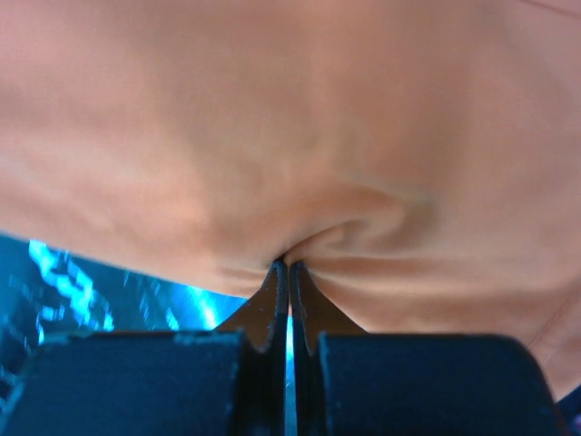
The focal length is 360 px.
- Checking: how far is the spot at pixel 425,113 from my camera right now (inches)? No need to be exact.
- approximately 4 inches
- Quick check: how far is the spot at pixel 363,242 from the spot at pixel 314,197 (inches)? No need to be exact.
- approximately 1 inch
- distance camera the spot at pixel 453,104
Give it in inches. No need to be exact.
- approximately 4 inches
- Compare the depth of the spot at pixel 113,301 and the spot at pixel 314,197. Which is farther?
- the spot at pixel 113,301
